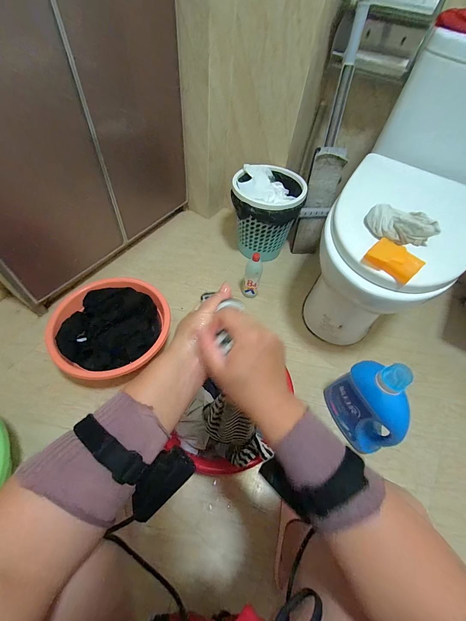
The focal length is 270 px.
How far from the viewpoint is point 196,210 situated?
1.23 metres

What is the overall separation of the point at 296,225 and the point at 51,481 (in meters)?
1.06

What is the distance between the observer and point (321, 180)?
94.8 cm

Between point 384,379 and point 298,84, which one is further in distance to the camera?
point 298,84

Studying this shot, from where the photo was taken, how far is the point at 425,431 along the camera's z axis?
0.80 metres

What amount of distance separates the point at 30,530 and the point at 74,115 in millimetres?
935

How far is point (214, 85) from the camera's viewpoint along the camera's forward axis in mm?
861

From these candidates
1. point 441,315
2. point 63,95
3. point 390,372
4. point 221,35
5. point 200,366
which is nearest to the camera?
point 200,366

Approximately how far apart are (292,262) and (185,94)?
0.71 meters

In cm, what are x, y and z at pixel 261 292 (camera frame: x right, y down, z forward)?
(11.3, -7.1, 106.0)

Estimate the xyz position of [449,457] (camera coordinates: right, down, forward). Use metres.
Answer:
(0.604, 0.408, 0.743)

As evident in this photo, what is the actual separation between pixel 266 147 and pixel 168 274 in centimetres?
60.7

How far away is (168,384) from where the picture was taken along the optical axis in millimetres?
288

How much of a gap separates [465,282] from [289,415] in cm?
117.9

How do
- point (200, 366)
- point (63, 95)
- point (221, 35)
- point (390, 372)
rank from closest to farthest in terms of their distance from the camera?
point (200, 366) → point (390, 372) → point (63, 95) → point (221, 35)

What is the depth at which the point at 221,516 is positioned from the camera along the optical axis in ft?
2.13

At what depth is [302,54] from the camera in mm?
761

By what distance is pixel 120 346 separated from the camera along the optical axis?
80.7 cm

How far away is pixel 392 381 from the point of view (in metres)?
0.58

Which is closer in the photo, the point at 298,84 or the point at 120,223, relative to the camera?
the point at 298,84

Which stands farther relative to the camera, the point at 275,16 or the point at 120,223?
the point at 120,223

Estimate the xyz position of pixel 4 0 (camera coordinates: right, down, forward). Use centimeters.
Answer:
(-43.5, -59.0, 50.8)

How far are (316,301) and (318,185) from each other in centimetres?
42.3
